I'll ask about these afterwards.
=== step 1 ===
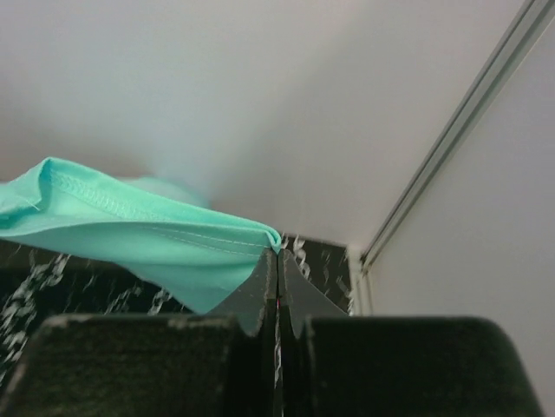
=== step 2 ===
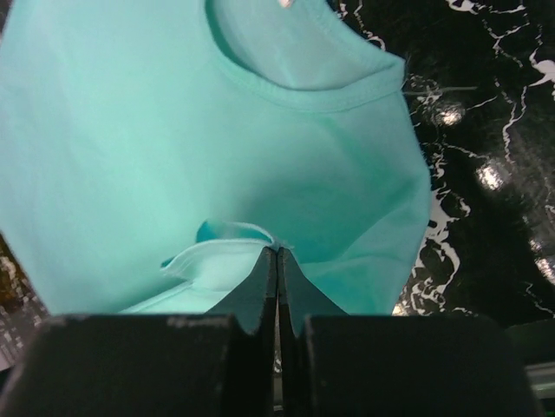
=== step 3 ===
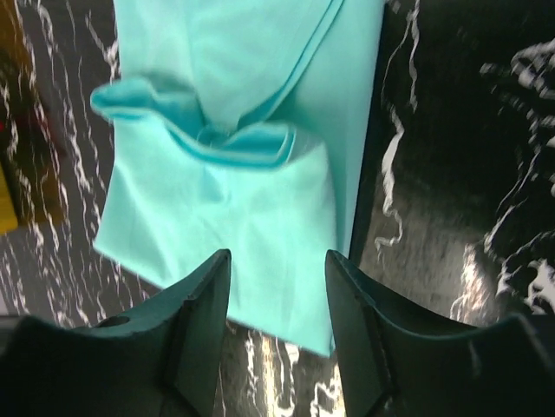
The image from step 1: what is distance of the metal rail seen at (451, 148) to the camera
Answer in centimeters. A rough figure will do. 58 cm.
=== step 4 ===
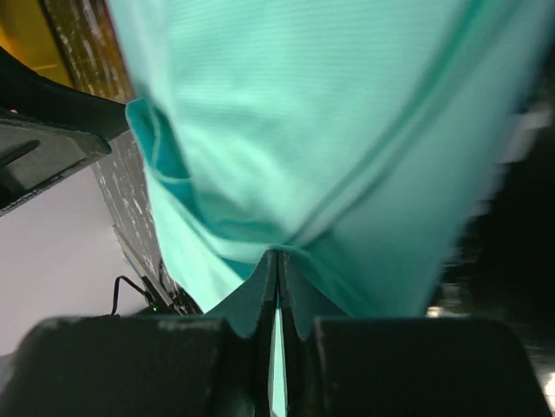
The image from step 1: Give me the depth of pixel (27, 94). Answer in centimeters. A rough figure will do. 57 cm.
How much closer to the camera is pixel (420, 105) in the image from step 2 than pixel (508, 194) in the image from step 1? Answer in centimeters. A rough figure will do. 23 cm.
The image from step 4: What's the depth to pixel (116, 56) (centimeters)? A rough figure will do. 26 cm.
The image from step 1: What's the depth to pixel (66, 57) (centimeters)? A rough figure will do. 52 cm.
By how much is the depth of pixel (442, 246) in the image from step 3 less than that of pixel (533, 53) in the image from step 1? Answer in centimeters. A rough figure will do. 25 cm.
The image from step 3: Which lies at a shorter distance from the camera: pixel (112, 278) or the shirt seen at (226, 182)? The shirt seen at (226, 182).
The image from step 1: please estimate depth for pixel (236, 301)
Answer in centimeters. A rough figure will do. 9 cm.
